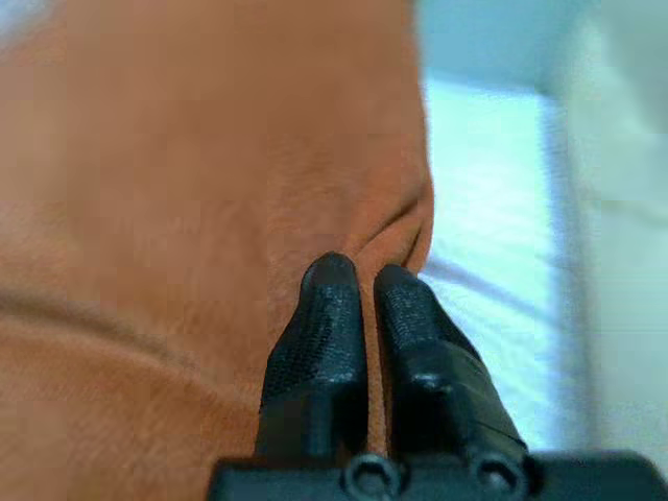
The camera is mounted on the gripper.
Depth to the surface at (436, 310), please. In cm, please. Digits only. 7.2
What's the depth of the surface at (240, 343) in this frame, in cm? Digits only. 9.6
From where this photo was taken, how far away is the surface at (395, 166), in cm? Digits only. 12.0
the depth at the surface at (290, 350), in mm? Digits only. 65
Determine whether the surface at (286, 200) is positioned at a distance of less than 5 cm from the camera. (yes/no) No
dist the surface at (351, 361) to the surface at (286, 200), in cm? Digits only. 6.3
